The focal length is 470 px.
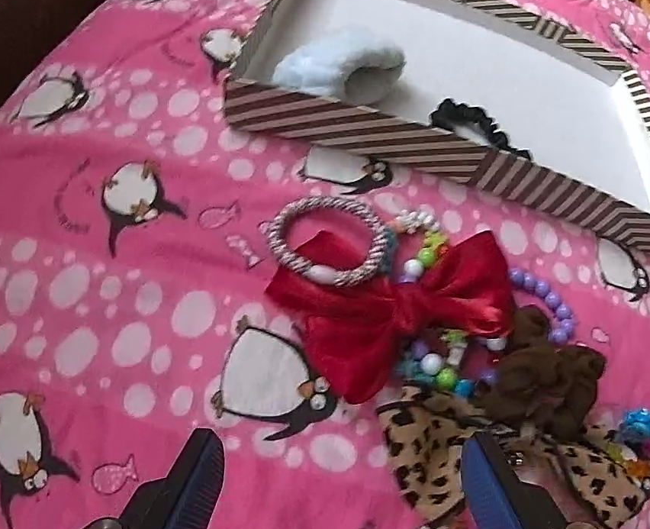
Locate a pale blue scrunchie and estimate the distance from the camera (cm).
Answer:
(338, 62), 24.3 cm

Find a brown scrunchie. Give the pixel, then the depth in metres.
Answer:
(544,380), 0.171 metres

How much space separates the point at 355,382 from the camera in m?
0.177

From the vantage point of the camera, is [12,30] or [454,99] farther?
[12,30]

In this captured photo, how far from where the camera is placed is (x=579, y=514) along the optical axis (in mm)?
165

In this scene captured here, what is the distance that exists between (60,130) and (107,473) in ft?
0.647

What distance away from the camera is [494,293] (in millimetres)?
205

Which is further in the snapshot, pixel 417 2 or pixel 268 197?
pixel 417 2

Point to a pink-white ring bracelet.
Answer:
[323,242]

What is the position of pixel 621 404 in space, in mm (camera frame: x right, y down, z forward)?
(166, 73, 217)

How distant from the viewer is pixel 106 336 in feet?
0.621

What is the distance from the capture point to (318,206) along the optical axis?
0.238 m

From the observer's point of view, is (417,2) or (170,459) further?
(417,2)

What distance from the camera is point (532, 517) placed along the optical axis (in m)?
0.073

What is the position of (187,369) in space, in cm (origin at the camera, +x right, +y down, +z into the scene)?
(-5.8, 4.3, 18.9)

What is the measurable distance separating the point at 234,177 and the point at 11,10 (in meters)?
0.357

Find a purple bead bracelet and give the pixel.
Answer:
(548, 300)

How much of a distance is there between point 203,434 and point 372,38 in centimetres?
24.9

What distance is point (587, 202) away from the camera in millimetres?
254

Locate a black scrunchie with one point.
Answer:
(468, 120)

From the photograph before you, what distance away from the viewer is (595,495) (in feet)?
0.536

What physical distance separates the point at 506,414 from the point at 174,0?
361 millimetres

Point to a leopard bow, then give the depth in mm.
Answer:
(423, 455), 154 mm
